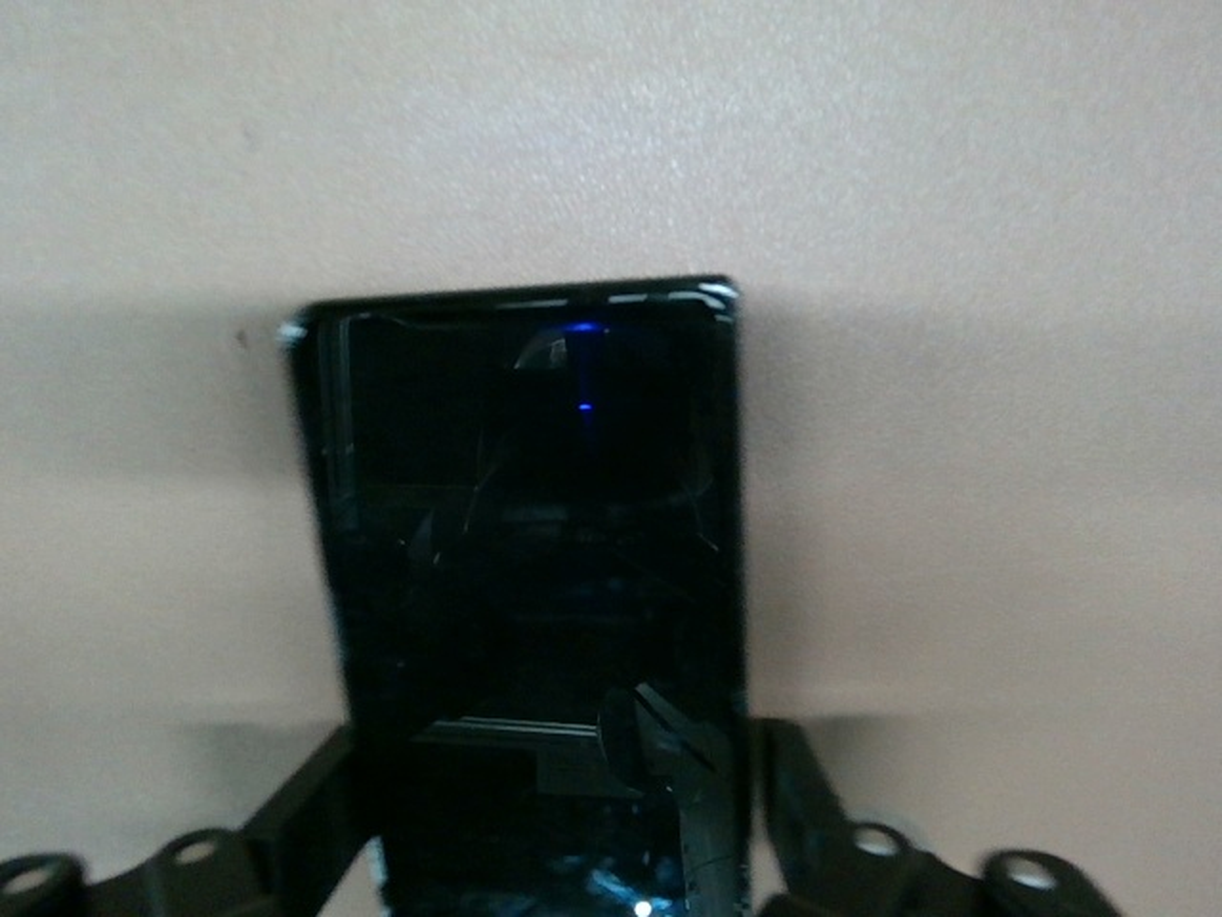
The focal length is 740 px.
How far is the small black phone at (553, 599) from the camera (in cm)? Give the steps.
Physical span ~ 7.0 cm
Edge pixels: (333, 604), (741, 596)
Span in pixels = sqrt((741 - 333)**2 + (604 - 596)**2) = 408 px
Distance = focal length * physical span / span in pixels = 740 * 7.0 / 408 = 12.7 cm
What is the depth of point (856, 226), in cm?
11.5
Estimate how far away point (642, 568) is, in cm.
12.2
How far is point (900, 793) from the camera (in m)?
0.149
